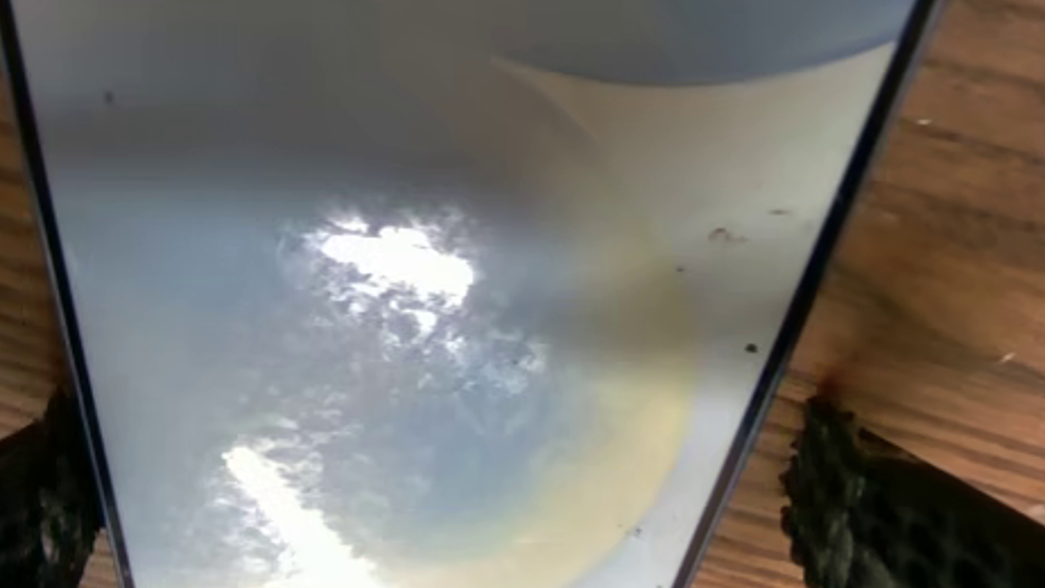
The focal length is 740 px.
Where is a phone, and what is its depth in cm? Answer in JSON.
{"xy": [462, 41], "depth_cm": 6.4}
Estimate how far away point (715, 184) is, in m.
0.072
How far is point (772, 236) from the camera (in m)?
0.075
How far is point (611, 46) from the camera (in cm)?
6.4
